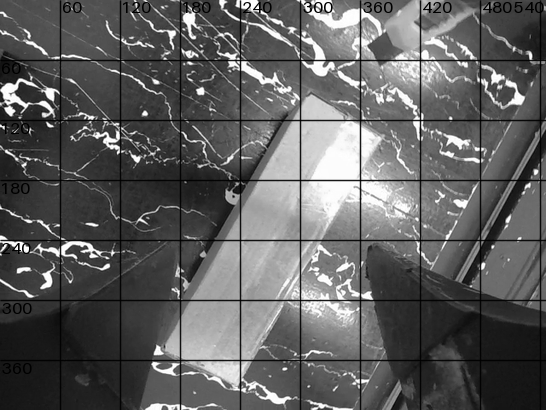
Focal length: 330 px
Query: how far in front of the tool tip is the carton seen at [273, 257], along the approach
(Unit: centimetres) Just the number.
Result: 2.4
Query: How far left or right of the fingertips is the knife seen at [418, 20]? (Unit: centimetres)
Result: 7.1 to the right
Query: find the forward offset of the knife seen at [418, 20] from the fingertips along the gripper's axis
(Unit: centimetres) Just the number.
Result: 9.1
